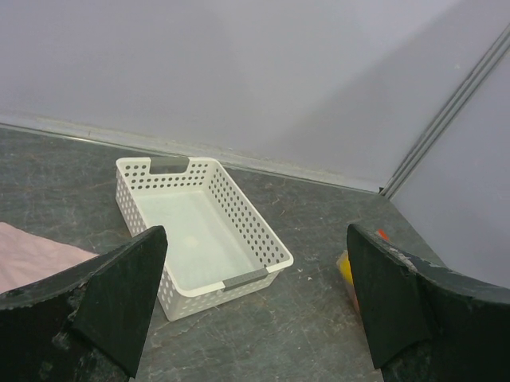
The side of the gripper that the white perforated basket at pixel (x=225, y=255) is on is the left.
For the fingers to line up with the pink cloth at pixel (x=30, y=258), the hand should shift 30.8 cm to the left.
